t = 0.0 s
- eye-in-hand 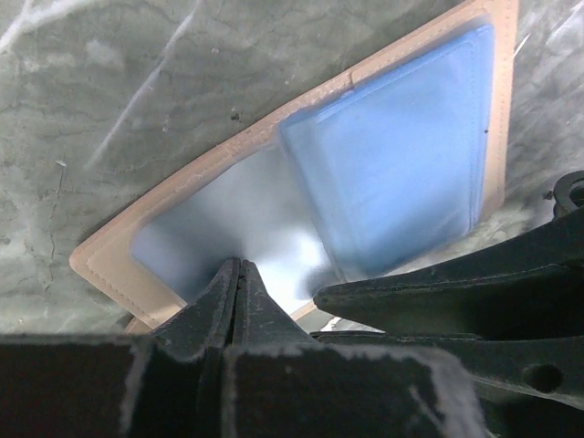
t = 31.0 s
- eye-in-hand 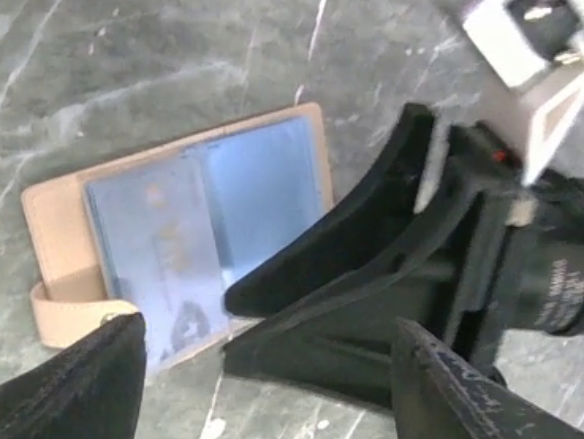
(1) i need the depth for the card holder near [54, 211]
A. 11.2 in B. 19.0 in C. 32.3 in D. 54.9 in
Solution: A
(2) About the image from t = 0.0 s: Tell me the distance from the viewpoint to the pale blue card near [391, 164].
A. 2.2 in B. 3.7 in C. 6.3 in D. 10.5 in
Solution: C
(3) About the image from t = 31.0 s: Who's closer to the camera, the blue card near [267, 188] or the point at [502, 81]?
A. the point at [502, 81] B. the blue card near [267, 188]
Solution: A
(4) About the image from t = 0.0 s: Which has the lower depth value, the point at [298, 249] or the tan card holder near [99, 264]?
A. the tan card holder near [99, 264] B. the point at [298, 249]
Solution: A
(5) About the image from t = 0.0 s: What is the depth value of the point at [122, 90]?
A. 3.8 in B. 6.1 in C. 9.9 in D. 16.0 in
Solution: A
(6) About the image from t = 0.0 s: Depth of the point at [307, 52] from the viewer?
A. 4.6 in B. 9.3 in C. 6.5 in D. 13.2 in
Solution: A
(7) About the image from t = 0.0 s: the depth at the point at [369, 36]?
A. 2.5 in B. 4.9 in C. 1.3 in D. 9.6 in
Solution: B
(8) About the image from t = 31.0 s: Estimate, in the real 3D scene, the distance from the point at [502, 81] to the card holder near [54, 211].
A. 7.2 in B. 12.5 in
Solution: A
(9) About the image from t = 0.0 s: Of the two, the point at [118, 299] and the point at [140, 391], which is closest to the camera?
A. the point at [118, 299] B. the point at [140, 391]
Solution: B
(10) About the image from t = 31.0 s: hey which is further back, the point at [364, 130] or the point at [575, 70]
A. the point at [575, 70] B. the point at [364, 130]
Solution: B
